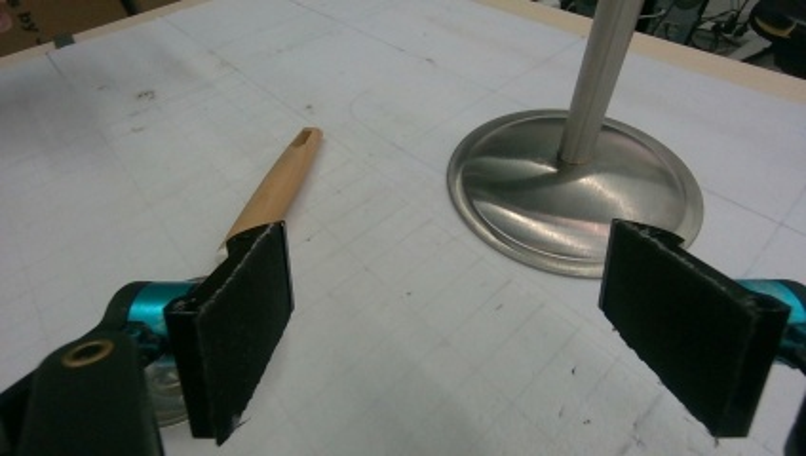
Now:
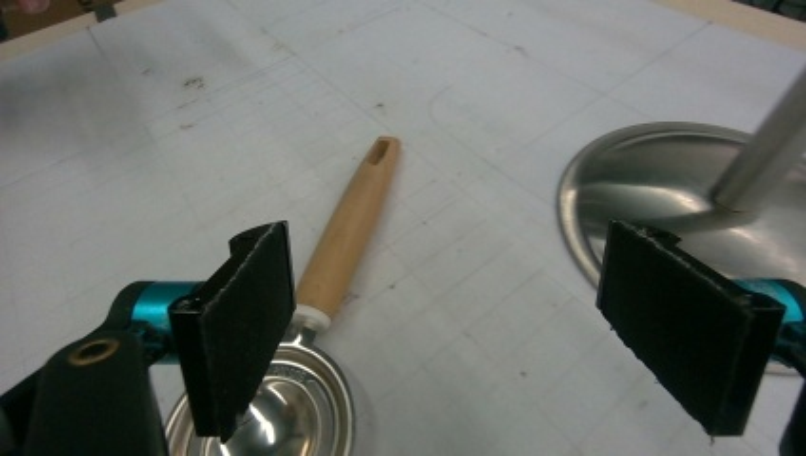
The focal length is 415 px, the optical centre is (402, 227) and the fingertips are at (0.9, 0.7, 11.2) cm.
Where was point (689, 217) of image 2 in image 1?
[544, 176]
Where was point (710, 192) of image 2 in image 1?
[557, 153]
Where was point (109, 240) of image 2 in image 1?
[62, 221]
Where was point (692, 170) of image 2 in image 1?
[547, 140]
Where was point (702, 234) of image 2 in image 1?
[551, 188]
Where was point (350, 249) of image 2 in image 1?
[272, 209]
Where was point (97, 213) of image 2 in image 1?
[53, 200]
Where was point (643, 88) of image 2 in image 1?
[524, 86]
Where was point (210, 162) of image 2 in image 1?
[158, 156]
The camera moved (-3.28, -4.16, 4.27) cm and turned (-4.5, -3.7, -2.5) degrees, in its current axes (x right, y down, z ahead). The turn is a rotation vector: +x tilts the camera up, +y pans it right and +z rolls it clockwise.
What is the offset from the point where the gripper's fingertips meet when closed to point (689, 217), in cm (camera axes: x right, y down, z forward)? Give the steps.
Same point in image 1: (544, 176)
Lens distortion: small
With the camera's turn undone = (544, 176) rotated by (4.5, 3.7, 2.5) degrees = (580, 148)
Disparity in x = 580 − 689 = -109 px
Pixels from centre = 580 − 402 = 178 px
Depth = (focal length × move right − pixels from centre × move ahead) / disparity = (415 × (-3.28) − 178 × 4.27) / (-109) = (-1361.2 − 760.06) / (-109) = -2121.26 / (-109) = 19.5 cm
Right of the camera ≈ 13.7 cm
Down from the camera ≈ -0.5 cm
Offset = (right, down, depth) − fingertips = (13.7, -0.5, 19.5) − (0.9, 0.7, 11.2) = (12.8, -1.2, 8.3) cm
Between the fingers? no
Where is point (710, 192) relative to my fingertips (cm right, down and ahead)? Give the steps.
Same point in image 1: (557, 153)
Lens distortion: small
With the camera's turn undone = (557, 153) rotated by (4.5, 3.7, 2.5) degrees = (595, 124)
Disparity in x = 595 − 710 = -115 px
Pixels from centre = 595 − 402 = 193 px
Depth = (focal length × move right − pixels from centre × move ahead) / disparity = (415 × (-3.28) − 193 × 4.27) / (-115) = (-1361.2 − 824.11) / (-115) = -2185.31 / (-115) = 19.0 cm
Right of the camera ≈ 14.3 cm
Down from the camera ≈ -1.6 cm
Offset = (right, down, depth) − fingertips = (14.3, -1.6, 19.0) − (0.9, 0.7, 11.2) = (13.4, -2.3, 7.8) cm
Between the fingers? no
